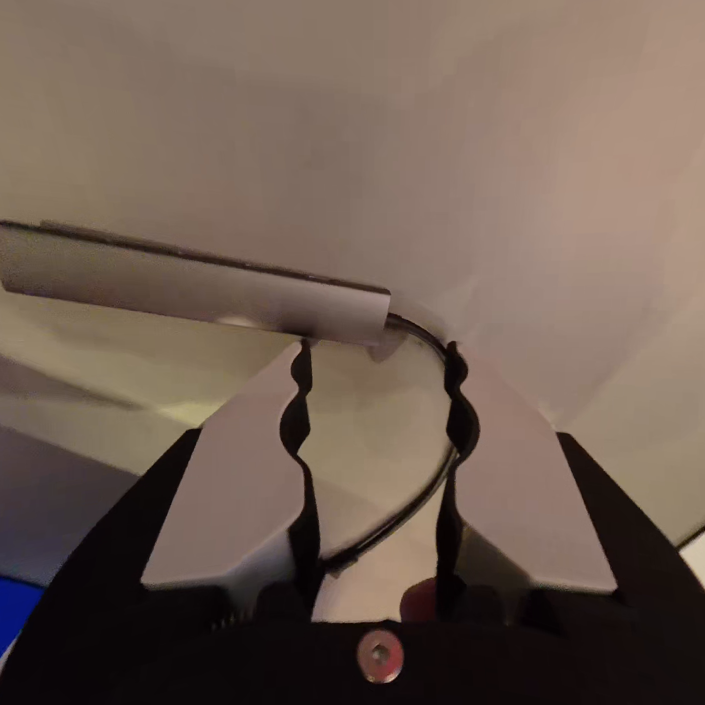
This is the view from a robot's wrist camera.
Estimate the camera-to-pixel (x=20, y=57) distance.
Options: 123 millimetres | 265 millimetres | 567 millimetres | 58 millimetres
123 millimetres
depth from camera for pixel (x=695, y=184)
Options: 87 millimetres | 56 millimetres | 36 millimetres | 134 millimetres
134 millimetres
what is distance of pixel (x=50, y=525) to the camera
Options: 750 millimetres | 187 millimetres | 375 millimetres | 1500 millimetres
187 millimetres
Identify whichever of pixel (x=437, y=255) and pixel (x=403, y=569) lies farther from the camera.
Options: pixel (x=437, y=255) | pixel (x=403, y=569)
pixel (x=403, y=569)
